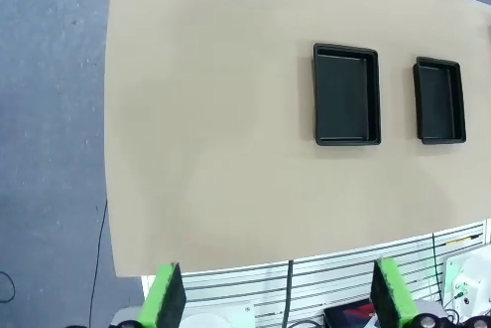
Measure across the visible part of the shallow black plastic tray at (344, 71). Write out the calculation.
Actual span ≈ 18.8 cm
Edge pixels: (346, 47), (348, 145)
Apparent span = √((348 − 346)² + (145 − 47)²) = 98 px
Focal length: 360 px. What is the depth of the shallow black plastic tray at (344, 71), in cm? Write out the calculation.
Depth = focal length × actual span ÷ apparent span = 360 × 18.8 ÷ 98 = 69.1 cm
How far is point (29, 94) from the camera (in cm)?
120.7
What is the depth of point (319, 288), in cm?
82.2
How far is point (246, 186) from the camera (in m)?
0.621
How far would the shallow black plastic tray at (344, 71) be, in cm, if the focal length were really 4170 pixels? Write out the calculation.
Depth = focal length × actual span ÷ apparent span = 4170 × 18.8 ÷ 98 = 800.0 cm
